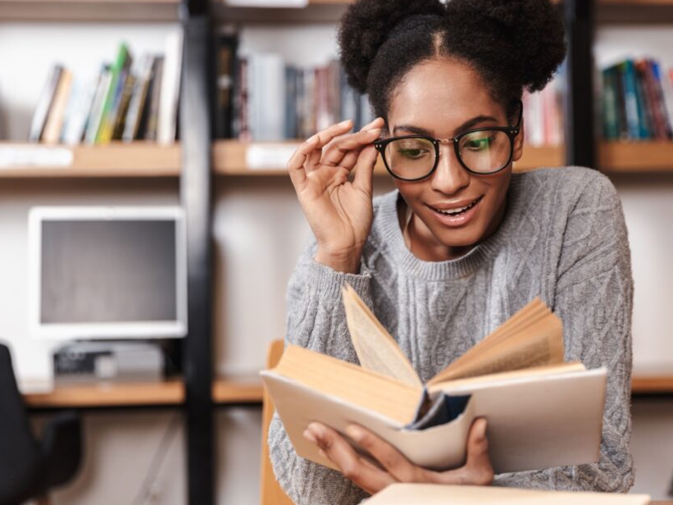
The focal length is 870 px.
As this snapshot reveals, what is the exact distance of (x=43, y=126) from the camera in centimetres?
246

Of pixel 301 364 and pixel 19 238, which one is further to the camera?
pixel 19 238

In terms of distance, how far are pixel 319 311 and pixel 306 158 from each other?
228 mm

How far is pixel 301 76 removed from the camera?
2.55 metres

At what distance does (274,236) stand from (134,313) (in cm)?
53

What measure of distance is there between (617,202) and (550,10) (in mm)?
296

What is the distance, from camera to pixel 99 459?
9.10 feet

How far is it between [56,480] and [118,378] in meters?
0.31

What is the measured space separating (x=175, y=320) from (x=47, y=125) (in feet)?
2.18

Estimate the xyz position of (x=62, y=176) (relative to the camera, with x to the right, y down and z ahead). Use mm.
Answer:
(-863, -239, 2735)

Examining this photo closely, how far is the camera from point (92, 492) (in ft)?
9.06

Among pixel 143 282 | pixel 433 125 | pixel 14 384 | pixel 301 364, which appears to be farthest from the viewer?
pixel 143 282

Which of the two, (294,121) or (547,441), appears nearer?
(547,441)

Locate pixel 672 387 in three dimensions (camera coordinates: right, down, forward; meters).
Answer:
(0.90, 0.36, 2.32)

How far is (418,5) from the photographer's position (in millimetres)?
1303

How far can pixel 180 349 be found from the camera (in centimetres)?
263

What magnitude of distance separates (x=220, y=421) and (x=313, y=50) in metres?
1.23

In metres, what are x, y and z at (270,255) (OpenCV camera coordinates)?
(-0.21, 0.01, 2.80)

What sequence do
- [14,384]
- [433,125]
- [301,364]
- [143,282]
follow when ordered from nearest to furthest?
[301,364] → [433,125] → [14,384] → [143,282]

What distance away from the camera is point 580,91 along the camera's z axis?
2.52 meters

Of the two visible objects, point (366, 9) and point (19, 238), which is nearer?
point (366, 9)

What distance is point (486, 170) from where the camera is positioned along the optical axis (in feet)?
3.77

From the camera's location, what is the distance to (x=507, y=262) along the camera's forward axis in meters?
1.27
